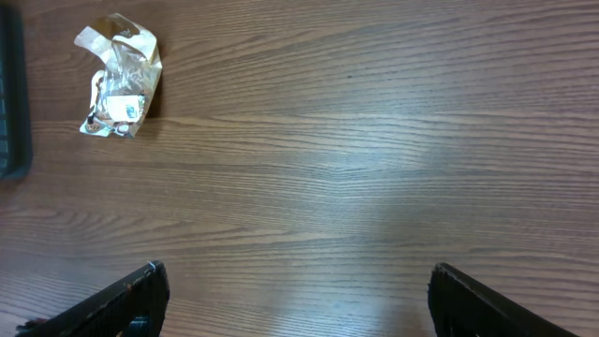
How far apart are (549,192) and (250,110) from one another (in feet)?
1.28

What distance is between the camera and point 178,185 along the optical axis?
478 millimetres

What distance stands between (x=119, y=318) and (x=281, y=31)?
438 mm

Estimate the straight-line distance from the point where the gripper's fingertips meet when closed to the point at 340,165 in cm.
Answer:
32.4

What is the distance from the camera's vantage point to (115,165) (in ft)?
1.68

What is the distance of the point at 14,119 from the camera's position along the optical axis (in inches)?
21.04

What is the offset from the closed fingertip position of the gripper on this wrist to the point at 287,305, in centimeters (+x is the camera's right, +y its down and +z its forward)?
(-1.2, 16.0, 33.0)

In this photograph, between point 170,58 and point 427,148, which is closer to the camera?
point 427,148

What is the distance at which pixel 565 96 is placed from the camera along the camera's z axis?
13.61 inches

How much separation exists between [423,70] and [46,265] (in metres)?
0.70

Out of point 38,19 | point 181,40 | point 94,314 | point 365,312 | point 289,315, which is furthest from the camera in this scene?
point 38,19

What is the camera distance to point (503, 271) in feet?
1.17

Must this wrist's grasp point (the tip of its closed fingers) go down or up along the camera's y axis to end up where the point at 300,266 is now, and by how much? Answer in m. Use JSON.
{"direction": "down", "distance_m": 0.103}

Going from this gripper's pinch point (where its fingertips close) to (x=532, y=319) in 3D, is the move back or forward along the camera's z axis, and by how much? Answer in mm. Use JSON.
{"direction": "back", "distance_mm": 35}

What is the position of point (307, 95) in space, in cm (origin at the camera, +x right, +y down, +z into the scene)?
(1.5, -10.1, 42.7)

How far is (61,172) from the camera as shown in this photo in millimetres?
543

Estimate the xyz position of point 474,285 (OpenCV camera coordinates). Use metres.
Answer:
(0.044, 0.030, 0.075)

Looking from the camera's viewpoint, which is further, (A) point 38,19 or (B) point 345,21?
(A) point 38,19

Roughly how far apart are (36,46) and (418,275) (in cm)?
76.5

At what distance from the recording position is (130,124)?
45.8 cm

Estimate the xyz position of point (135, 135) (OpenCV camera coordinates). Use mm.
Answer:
(-269, -53, 503)

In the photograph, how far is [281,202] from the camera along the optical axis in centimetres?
43.2

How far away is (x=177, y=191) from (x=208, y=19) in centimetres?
27.5

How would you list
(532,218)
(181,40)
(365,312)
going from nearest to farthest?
(532,218) < (365,312) < (181,40)

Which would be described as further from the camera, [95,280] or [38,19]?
[38,19]

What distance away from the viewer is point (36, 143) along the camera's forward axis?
1.844 ft

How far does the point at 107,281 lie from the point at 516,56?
68.5 centimetres
